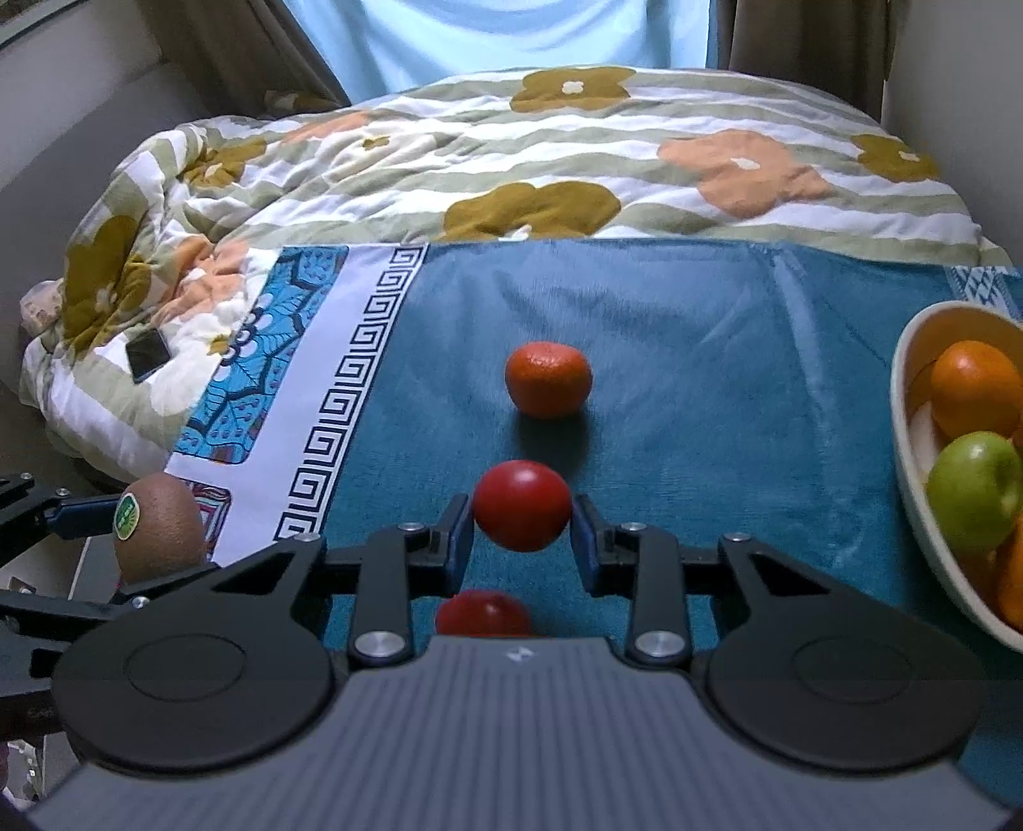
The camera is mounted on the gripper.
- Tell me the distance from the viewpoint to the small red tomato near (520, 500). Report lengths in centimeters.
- ~12.9 cm
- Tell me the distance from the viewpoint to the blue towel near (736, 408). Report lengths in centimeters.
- ~20.9 cm
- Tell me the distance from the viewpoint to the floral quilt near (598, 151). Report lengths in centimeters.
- ~71.6 cm
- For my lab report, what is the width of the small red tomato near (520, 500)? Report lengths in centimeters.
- ~2.8 cm
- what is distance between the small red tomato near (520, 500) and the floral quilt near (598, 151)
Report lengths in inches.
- ~29.2 in
